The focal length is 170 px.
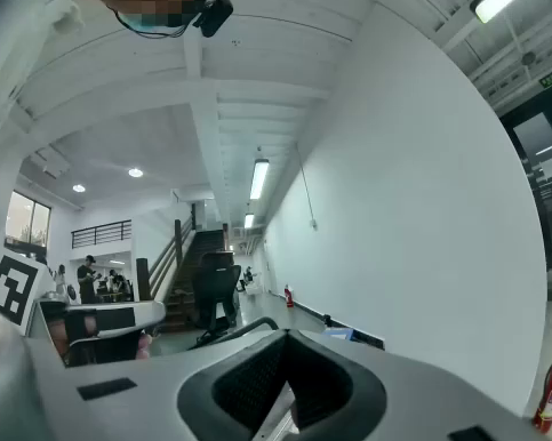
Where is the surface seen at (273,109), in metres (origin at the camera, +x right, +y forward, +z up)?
(-0.046, 1.875, 1.292)

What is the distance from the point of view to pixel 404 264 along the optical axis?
0.890m

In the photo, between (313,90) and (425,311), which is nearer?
(425,311)

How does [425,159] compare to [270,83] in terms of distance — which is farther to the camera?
[270,83]

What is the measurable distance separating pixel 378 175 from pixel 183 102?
1.716 meters

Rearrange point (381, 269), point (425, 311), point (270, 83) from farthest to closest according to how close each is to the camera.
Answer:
point (270, 83), point (381, 269), point (425, 311)

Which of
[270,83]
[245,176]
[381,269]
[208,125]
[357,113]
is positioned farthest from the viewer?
[245,176]

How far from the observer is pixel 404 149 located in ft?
2.822

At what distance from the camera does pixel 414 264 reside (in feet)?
2.677

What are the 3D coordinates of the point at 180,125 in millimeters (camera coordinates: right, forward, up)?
(-1392, 2265, 1400)

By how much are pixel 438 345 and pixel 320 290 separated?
4.875 ft

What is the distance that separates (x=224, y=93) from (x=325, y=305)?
8.613 feet

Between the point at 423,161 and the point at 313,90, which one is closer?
the point at 423,161

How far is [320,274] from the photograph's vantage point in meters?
1.981

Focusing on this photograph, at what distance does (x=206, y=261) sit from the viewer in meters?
1.391

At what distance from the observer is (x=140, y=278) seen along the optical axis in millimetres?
2126

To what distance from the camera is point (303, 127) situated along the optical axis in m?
2.182

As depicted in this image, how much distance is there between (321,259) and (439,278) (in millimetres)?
1346

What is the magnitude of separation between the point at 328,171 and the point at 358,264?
3.157 feet

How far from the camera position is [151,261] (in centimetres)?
284.8

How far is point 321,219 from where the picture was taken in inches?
75.13

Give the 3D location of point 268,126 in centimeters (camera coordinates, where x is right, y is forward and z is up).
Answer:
(-11.6, 211.7, 120.2)

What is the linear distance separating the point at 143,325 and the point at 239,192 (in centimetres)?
357.5
